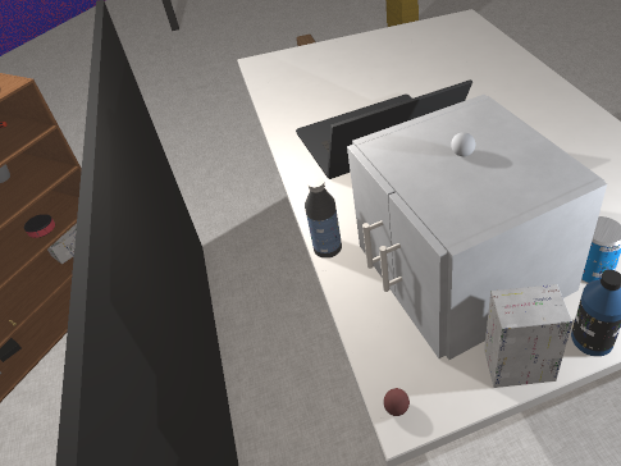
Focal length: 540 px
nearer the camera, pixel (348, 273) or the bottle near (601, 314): the bottle near (601, 314)
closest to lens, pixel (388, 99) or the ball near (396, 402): the ball near (396, 402)
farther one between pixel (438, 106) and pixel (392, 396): pixel (438, 106)
